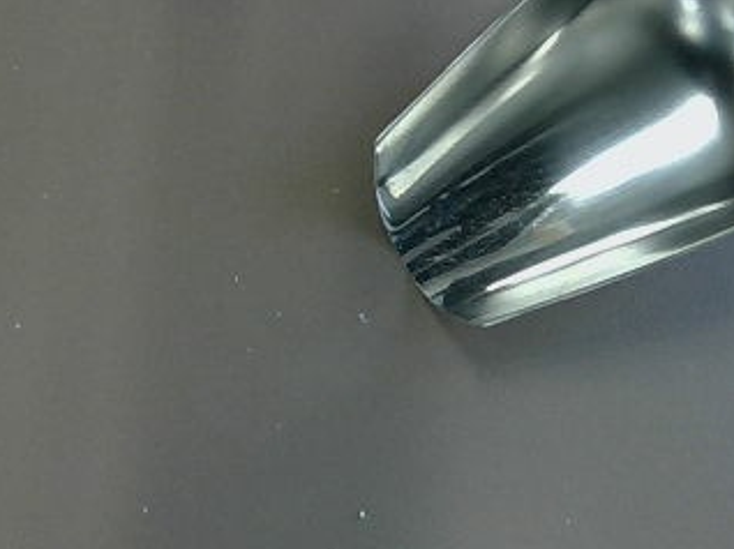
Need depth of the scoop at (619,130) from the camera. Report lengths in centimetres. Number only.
32.0
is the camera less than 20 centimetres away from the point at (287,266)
Nope
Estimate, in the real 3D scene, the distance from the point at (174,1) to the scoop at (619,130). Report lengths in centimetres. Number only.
16.0
